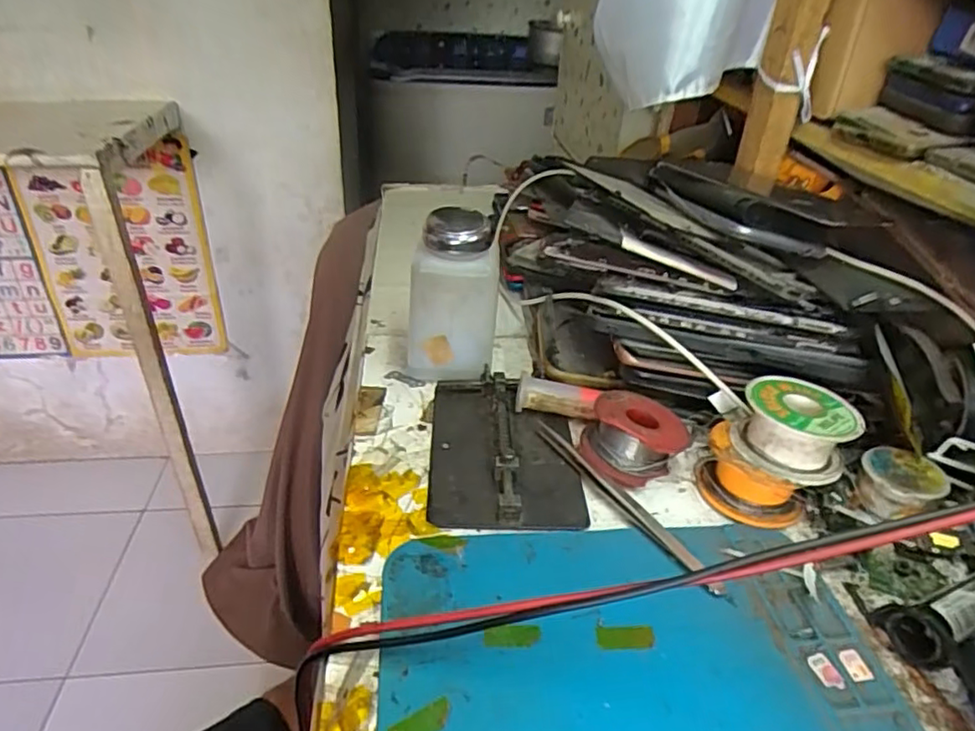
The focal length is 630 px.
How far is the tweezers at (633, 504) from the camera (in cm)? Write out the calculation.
Opposite edges: (538, 421), (723, 595)
Real size across the view ≈ 13.0 cm
Apparent size = √((723 − 538)² + (595 − 421)²) = 254 px
Depth = focal length × real size ÷ apparent size = 630 × 13.0 ÷ 254 = 32.2 cm
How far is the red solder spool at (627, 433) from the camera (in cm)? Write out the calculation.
Opposite edges: (597, 397), (684, 450)
Real size across the view ≈ 5.5 cm
Apparent size = √((684 − 597)² + (450 − 397)²) = 102 px
Depth = focal length × real size ÷ apparent size = 630 × 5.5 ÷ 102 = 34.0 cm
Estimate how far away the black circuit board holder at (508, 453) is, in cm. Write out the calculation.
Opposite edges: (427, 483), (582, 483)
Real size across the view ≈ 8.6 cm
Apparent size = 582 − 427 = 155 px
Depth = focal length × real size ÷ apparent size = 630 × 8.6 ÷ 155 = 35.0 cm
